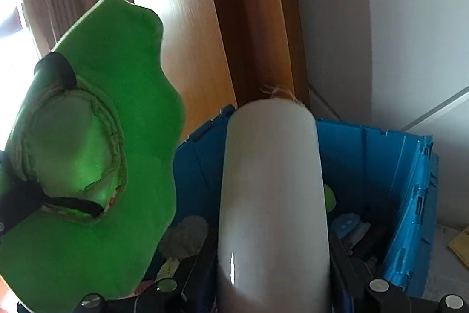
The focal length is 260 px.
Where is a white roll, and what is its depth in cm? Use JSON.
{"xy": [272, 221], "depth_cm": 9.3}
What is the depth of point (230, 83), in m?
0.522
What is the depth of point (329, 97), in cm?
58.4
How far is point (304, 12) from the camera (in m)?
0.483
